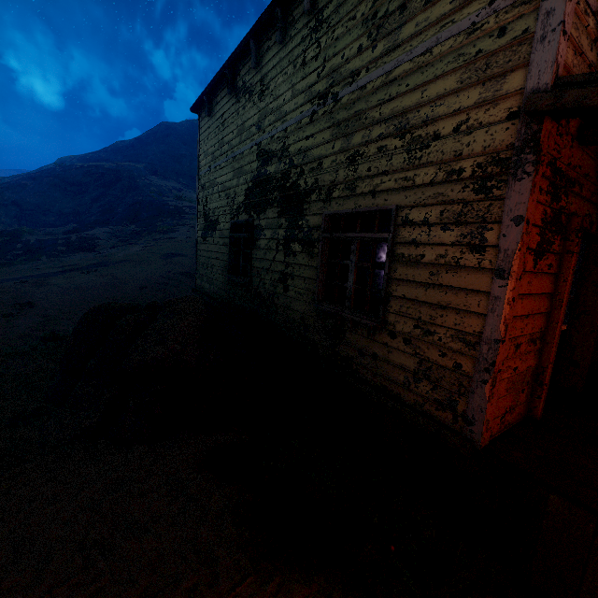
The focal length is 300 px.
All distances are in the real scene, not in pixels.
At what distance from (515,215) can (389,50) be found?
2648mm

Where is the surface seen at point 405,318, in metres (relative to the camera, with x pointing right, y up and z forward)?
(1.27, -0.23, 3.58)

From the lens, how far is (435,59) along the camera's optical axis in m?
3.17

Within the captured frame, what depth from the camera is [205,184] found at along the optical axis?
9797mm

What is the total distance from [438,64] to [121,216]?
30.0m

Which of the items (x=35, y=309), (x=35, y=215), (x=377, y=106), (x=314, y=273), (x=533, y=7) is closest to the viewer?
(x=533, y=7)

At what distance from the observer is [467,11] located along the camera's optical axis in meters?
2.89

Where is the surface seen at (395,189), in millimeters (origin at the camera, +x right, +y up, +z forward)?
(1175, 1334, 3633)

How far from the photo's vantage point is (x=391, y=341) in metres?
3.74

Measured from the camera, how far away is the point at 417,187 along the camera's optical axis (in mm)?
3398

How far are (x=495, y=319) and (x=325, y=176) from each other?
126 inches

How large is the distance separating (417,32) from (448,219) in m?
2.17

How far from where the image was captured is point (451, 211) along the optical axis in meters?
3.07

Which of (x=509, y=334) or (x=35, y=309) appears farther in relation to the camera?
(x=35, y=309)

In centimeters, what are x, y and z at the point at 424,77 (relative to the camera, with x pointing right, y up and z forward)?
(138, 243, 327)

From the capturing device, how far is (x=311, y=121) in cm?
497

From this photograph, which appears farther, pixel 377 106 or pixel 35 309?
pixel 35 309

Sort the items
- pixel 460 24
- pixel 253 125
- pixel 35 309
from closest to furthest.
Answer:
pixel 460 24 < pixel 253 125 < pixel 35 309

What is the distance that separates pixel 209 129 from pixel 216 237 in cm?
341

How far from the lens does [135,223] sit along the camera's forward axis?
26484mm

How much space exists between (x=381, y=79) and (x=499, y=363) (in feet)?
11.8

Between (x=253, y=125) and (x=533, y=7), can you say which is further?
(x=253, y=125)

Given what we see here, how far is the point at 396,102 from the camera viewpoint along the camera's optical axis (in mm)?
3592
